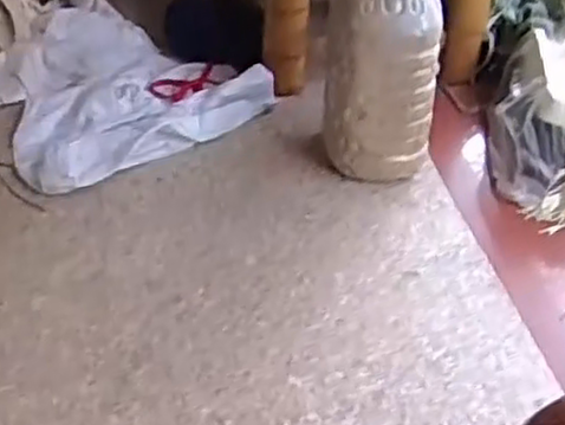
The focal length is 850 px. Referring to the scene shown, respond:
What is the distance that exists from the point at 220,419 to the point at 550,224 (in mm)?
715

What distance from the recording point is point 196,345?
1.195 metres

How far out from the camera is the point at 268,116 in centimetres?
170.1

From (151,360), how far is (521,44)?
104.3 centimetres

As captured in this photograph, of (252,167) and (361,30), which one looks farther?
(252,167)

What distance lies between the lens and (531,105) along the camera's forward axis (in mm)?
1515

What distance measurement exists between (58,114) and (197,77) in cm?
33.1

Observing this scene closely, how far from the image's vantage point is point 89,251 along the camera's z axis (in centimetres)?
133.6

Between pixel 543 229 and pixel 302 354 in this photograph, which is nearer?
pixel 302 354

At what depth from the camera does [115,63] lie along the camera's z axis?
1761 mm

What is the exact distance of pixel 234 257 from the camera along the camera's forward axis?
1.360 metres

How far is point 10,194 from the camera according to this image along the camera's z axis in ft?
4.733

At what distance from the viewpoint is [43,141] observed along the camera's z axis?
4.960ft

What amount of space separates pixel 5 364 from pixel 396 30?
2.547 ft

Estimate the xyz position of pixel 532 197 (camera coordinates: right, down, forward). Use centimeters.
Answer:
(44.4, -2.7, 151.9)

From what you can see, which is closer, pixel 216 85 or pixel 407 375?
pixel 407 375

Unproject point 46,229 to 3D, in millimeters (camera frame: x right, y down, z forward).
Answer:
(-381, 27, 1372)

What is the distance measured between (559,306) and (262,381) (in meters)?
0.507

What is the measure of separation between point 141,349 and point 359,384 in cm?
30.7

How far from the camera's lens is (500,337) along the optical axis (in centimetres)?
123.7

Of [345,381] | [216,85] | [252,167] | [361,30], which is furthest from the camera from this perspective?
[216,85]

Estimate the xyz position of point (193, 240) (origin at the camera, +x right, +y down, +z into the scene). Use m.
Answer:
(-0.145, 0.047, 1.382)

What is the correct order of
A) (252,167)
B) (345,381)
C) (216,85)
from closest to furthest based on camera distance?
1. (345,381)
2. (252,167)
3. (216,85)
